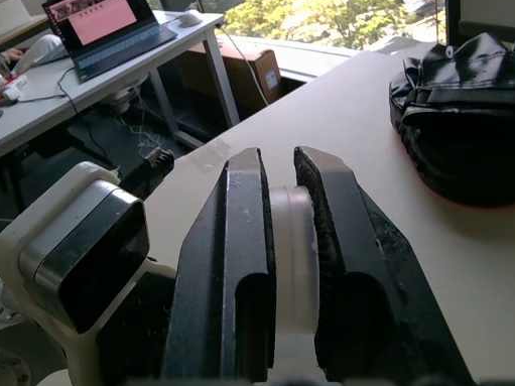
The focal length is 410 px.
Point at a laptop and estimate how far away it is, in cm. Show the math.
Location: (105, 24)
Endpoints: (63, 43), (148, 3)
Size in the image = sqrt((148 - 63)^2 + (43 - 3)^2) = 94 px
Physical size: about 24.7 cm
Distance = focal length * physical size / size in the image = 410 * 24.7 / 94 = 107.7 cm
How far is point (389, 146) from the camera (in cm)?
50.7
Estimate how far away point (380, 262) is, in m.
0.07
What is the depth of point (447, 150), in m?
0.39
